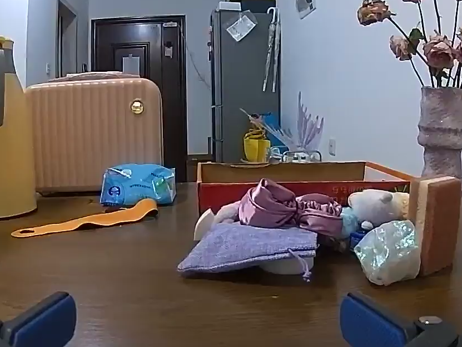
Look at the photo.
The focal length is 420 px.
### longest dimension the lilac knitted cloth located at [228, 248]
5.0 inches

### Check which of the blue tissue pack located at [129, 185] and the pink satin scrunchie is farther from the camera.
the blue tissue pack

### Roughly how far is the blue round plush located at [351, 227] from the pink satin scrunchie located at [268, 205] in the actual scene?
4.8 inches

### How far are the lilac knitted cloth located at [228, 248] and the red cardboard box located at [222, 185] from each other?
6.4 inches

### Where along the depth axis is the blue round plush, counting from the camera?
18.8 inches

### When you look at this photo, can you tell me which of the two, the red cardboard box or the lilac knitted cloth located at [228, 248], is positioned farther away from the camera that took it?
the red cardboard box

